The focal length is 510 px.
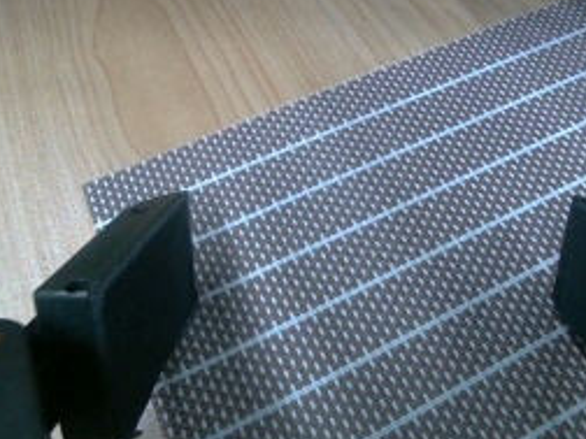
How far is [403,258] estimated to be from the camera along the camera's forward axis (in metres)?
0.104

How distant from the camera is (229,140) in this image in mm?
121

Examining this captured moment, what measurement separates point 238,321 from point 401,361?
3.2 centimetres

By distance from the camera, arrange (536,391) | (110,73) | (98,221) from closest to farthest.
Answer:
(536,391) → (98,221) → (110,73)

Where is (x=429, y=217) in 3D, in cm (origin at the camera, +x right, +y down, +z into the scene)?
(3.0, -0.1, 10.8)

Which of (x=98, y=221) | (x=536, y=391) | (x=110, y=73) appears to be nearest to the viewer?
(x=536, y=391)

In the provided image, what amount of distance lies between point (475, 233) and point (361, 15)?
7.3 cm

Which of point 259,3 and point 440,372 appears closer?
point 440,372

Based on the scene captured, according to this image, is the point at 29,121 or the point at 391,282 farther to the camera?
the point at 29,121

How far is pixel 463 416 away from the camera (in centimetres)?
8.9

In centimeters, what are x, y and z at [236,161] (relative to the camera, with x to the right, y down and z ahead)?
(-1.3, -1.4, 11.9)

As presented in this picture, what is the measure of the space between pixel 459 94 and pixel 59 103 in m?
0.101

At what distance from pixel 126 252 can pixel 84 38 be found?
0.096 meters

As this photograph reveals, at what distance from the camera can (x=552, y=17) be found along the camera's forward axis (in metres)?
0.135

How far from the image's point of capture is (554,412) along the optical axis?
0.088 metres

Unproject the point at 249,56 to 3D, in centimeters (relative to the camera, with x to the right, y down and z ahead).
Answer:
(-1.1, -4.4, 13.5)

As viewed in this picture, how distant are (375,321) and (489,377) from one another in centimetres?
2.3

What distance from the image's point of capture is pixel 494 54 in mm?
129

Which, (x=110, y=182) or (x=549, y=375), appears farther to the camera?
(x=110, y=182)

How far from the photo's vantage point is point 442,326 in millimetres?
97

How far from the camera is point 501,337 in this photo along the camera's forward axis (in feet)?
0.313

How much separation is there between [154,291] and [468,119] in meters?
0.084

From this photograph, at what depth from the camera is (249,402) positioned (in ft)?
0.306
